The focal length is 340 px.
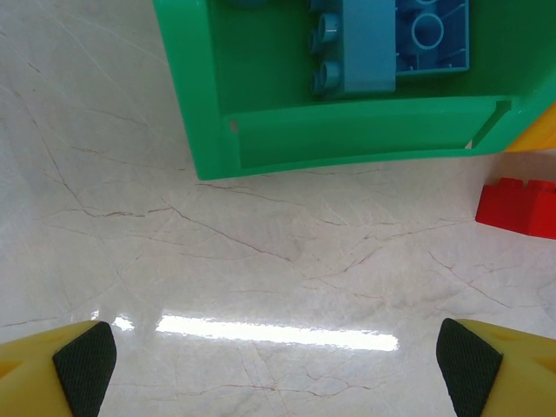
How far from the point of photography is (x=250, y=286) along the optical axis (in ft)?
0.526

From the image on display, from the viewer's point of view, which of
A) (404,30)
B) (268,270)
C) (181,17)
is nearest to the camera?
(181,17)

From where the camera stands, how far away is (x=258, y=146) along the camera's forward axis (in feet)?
0.371

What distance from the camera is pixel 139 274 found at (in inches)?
5.98

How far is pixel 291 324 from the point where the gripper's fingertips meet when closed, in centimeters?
7.7

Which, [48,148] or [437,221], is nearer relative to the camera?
[48,148]

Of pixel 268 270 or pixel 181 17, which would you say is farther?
pixel 268 270

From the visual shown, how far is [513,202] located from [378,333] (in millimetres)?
89

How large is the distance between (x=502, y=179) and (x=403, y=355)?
0.103m

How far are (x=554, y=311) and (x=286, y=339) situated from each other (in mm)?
152

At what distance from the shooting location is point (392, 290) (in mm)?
171

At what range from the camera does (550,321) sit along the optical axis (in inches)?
7.42

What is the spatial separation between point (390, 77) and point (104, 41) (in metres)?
0.112

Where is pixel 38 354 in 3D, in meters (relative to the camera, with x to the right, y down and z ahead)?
(-0.048, 0.030, 0.069)

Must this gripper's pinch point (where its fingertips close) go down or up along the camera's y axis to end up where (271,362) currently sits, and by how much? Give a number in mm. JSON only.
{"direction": "down", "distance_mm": 41}

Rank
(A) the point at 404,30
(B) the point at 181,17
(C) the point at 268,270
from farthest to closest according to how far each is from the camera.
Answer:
(C) the point at 268,270 > (A) the point at 404,30 > (B) the point at 181,17

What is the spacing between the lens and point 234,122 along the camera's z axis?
0.337 ft

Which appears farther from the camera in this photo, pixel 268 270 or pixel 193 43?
pixel 268 270

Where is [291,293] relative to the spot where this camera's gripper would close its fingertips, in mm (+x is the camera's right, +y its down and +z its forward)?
(8, 5, 71)

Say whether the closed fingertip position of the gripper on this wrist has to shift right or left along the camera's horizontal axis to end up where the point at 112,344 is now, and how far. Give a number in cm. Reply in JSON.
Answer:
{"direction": "left", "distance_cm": 4.5}

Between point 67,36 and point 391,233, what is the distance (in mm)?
164

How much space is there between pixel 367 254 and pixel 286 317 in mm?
50

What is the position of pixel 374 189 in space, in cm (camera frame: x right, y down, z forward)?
(4.8, -0.9, 16.2)

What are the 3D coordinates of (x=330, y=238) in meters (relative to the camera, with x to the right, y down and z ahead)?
(0.027, 0.014, 0.162)

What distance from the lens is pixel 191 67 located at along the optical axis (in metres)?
0.082

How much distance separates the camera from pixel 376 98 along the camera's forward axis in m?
0.126

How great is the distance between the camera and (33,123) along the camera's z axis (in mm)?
136
